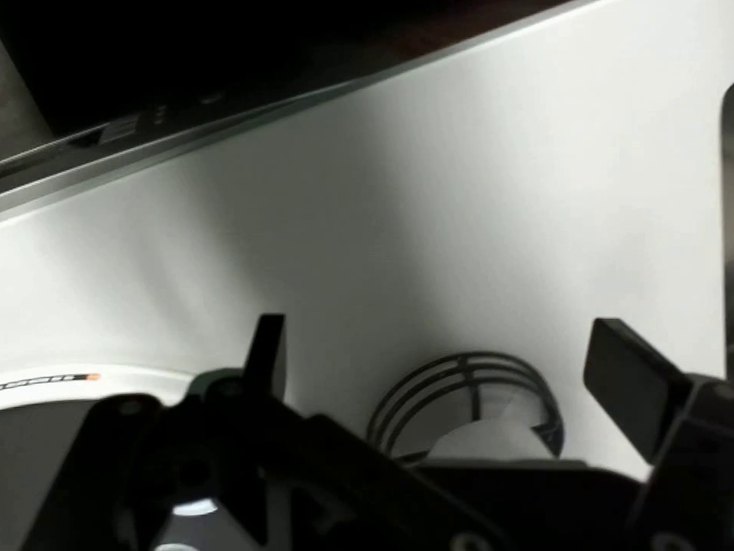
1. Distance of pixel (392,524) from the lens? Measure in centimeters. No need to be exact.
7 centimeters
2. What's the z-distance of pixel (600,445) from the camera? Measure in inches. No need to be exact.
21 inches
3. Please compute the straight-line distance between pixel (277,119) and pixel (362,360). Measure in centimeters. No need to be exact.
19 centimeters
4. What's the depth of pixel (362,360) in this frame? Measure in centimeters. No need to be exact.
44 centimeters
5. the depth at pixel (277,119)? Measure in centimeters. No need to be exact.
35 centimeters
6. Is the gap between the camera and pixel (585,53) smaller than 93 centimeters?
yes
